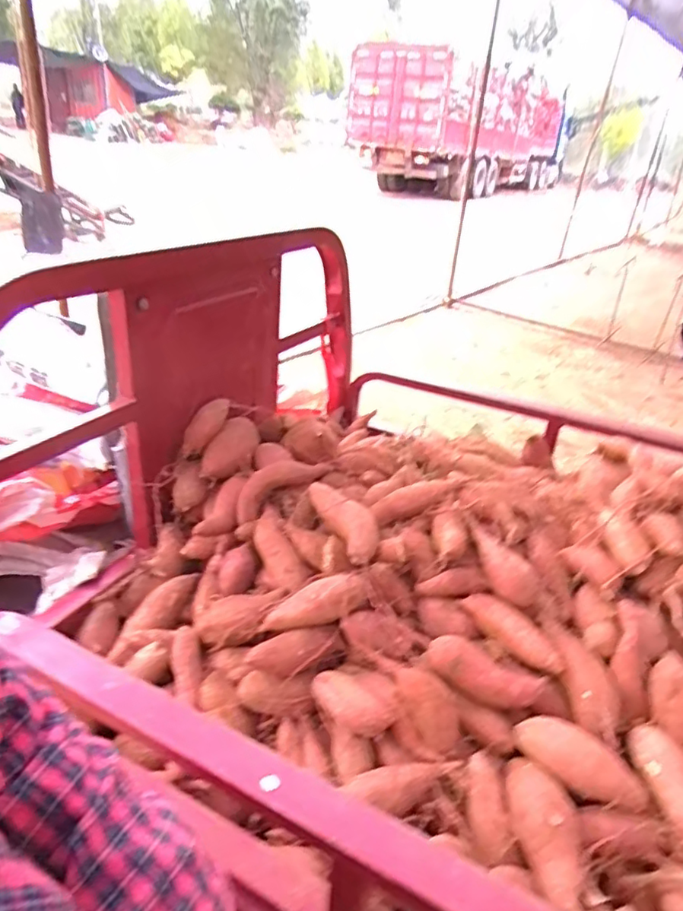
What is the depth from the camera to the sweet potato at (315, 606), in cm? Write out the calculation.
Opposite edges: (264, 630), (365, 580)
True span parallel to the image plane ≈ 13.6 cm
Span in the image = √((365 − 264)² + (630 − 580)²) = 113 px
Focal length ≈ 580 px
Depth = focal length × true span ÷ span in the image = 580 × 13.6 ÷ 113 = 69.8 cm
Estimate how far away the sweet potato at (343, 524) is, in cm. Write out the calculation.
Opposite edges: (312, 483), (369, 563)
True span parallel to the image plane ≈ 13.2 cm
Span in the image = √((369 − 312)² + (563 − 483)²) = 98 px
Depth = focal length × true span ÷ span in the image = 580 × 13.2 ÷ 98 = 78.1 cm
